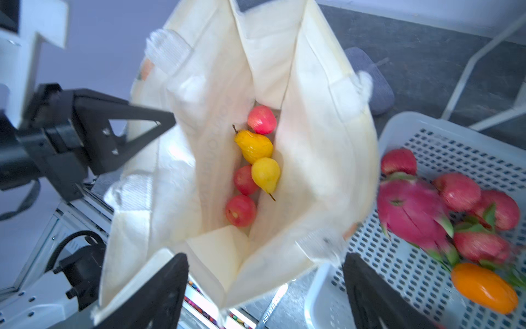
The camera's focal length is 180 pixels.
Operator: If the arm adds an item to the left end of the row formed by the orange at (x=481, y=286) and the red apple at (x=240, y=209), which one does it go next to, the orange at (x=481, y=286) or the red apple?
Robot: The red apple
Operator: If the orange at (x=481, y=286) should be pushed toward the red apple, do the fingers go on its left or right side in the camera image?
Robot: Right
